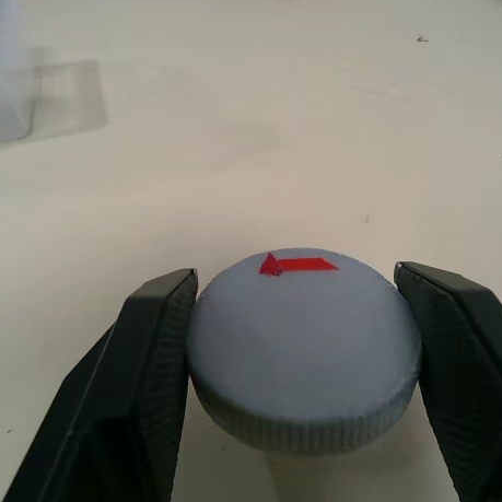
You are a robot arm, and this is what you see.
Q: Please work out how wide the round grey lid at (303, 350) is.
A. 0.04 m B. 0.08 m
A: A
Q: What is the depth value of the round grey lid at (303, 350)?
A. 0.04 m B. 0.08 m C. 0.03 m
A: B
